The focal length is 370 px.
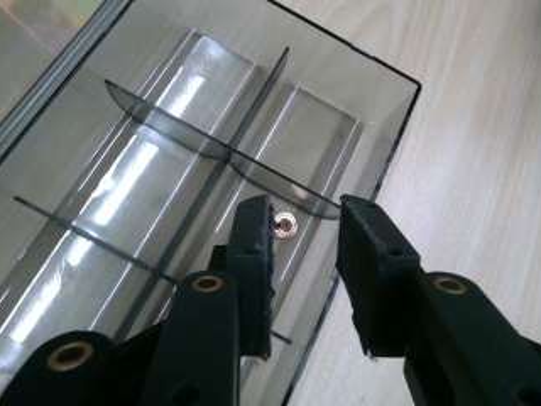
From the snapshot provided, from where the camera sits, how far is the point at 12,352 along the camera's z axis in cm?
14.7

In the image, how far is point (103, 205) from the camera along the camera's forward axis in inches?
6.54

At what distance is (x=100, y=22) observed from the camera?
0.143 metres

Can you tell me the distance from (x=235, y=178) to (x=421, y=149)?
10.6 centimetres

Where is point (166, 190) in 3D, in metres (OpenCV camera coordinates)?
(-0.049, -0.006, 0.172)

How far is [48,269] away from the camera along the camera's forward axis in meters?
0.156

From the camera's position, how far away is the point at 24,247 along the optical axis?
15.7 cm

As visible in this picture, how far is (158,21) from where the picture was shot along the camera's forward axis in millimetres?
185

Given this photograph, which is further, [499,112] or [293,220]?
[499,112]

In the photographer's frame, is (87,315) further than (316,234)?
No

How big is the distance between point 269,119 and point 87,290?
11.7cm

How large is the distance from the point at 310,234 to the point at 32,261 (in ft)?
0.403

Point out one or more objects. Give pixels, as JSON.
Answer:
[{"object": "ring", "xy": [284, 224]}]

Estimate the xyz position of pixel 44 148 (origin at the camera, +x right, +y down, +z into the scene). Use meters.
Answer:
(-0.102, -0.025, 0.167)

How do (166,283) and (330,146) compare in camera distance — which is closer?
(166,283)

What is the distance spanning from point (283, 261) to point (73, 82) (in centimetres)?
13.2

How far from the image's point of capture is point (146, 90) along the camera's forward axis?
0.601 feet

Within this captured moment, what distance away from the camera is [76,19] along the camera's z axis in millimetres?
188
